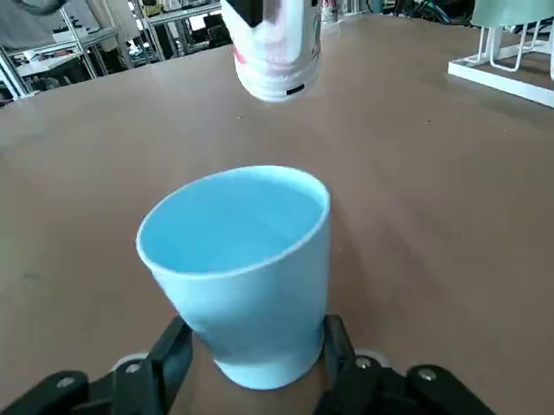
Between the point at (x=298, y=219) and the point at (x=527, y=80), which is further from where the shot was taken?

the point at (x=527, y=80)

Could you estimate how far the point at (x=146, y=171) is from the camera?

15.3 in

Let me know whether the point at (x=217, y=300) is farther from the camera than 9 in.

no

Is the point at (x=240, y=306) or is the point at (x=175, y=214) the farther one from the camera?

the point at (x=175, y=214)

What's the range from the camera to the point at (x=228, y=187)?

6.8 in

